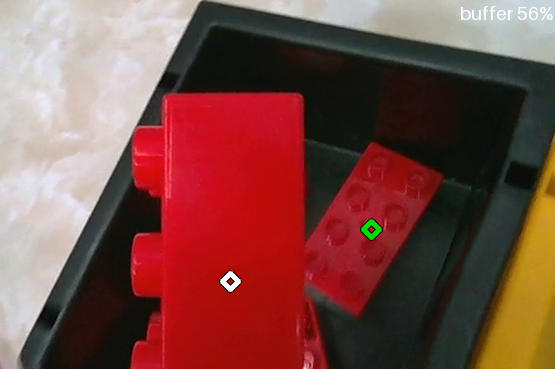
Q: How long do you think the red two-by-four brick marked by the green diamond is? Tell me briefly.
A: I make the red two-by-four brick marked by the green diamond about 6.4 centimetres.
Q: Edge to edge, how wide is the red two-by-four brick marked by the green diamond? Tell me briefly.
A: About 3.1 centimetres, judging by the image.
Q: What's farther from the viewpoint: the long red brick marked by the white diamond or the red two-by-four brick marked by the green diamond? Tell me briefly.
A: The farther one is the red two-by-four brick.
